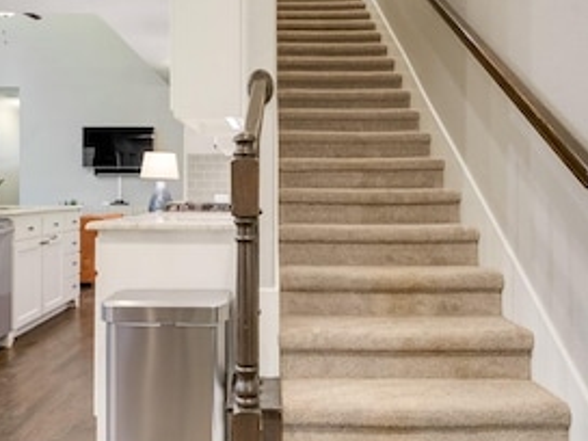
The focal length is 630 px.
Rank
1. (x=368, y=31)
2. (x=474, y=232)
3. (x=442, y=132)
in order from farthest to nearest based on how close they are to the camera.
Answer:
1. (x=368, y=31)
2. (x=442, y=132)
3. (x=474, y=232)

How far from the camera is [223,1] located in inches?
106

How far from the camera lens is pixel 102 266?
2586 mm

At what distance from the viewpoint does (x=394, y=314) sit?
103 inches

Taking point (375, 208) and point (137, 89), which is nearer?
point (375, 208)

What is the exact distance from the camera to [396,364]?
2.36 meters

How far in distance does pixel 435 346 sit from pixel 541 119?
0.90 metres

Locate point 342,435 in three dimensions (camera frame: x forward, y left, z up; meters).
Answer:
(2.09, -0.15, -0.69)

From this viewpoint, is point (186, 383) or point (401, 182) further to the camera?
point (401, 182)

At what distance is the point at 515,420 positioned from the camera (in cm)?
207

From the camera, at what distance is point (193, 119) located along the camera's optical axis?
9.18 ft

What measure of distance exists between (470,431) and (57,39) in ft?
31.1

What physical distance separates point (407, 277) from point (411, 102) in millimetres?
1626

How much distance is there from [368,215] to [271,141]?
0.79 metres

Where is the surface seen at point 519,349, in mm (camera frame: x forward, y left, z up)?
(2344, -804, -458)

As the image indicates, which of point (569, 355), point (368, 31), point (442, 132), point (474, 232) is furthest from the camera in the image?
point (368, 31)

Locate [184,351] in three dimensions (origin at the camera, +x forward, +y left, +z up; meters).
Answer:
(2.25, 0.39, -0.46)

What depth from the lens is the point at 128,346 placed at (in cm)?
224

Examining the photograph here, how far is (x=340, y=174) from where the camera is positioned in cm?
337

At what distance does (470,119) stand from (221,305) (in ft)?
4.89

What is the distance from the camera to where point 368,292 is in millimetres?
2654

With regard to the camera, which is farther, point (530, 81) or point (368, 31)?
point (368, 31)

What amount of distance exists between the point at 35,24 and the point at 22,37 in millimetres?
292
